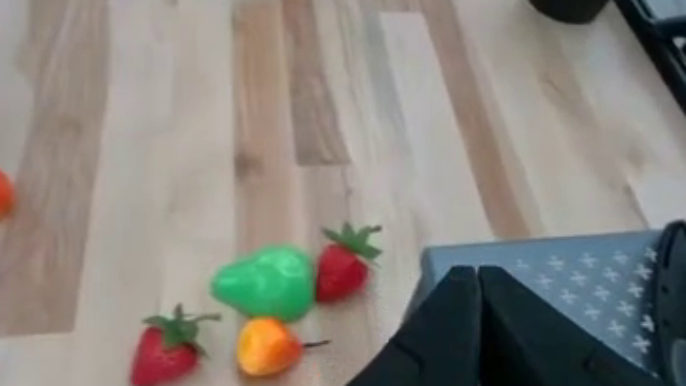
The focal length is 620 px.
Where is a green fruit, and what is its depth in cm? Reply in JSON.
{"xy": [260, 284], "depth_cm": 35.9}
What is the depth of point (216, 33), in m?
0.512
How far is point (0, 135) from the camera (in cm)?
40.8
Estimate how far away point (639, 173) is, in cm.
51.0
